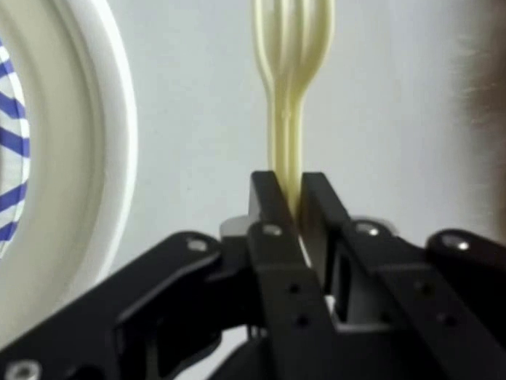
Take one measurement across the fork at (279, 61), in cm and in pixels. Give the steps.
Actual span ~ 2.2 cm
Edge pixels: (256, 61), (323, 61)
Span in the image = 323 - 256 = 67 px
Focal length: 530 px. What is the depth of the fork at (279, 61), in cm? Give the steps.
Depth = focal length * actual span / span in the image = 530 * 2.2 / 67 = 17.4 cm
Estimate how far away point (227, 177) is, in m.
0.23
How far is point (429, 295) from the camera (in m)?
0.10
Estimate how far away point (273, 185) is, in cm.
15.7
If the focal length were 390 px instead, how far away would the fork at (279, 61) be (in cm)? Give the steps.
Depth = focal length * actual span / span in the image = 390 * 2.2 / 67 = 12.8 cm
